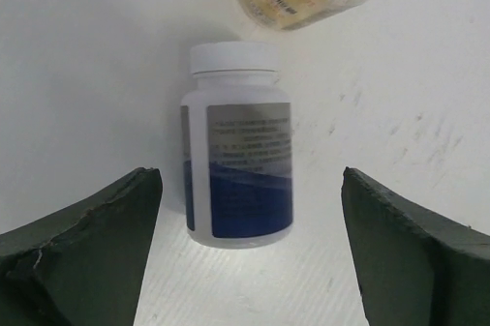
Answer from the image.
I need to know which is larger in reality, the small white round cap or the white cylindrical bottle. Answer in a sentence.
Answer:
It'd be the white cylindrical bottle.
